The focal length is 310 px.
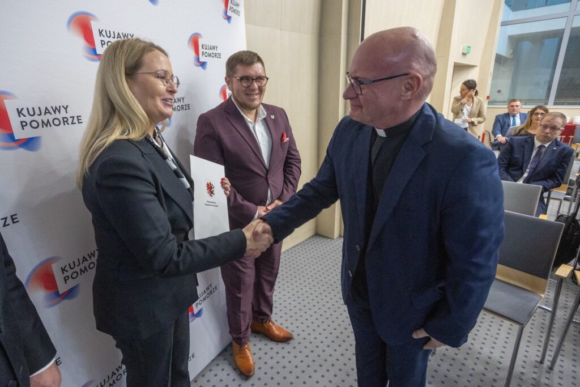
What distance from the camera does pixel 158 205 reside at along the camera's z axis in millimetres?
1098

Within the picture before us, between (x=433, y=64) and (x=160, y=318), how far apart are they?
54.7 inches

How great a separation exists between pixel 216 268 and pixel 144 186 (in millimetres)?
1275

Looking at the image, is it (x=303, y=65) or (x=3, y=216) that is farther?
(x=303, y=65)

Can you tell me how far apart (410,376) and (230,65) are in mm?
1893

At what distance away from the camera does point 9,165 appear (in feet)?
3.62

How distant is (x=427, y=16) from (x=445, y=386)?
493 cm

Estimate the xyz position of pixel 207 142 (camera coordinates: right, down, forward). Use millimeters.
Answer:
(-491, -303, 1851)

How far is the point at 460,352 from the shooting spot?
2.28 m

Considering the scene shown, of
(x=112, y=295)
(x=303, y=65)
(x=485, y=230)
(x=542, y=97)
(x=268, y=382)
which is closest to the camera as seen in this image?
(x=485, y=230)

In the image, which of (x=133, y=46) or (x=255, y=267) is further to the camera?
(x=255, y=267)

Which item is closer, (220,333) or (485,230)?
(485,230)

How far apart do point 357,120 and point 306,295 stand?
214 cm

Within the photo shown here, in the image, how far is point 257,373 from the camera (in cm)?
211

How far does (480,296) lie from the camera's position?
1.07 meters

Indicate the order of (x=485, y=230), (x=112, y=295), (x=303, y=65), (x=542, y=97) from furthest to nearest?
(x=542, y=97), (x=303, y=65), (x=112, y=295), (x=485, y=230)

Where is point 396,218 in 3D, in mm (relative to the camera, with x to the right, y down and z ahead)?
(382, 92, 1118)

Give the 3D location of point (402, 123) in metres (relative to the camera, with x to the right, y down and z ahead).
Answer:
(0.42, -0.26, 1.17)

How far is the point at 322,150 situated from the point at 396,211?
2699 millimetres

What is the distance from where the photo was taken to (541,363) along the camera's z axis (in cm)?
218

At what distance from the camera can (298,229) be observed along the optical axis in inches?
152

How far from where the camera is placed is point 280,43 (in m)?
2.96

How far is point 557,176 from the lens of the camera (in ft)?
11.0
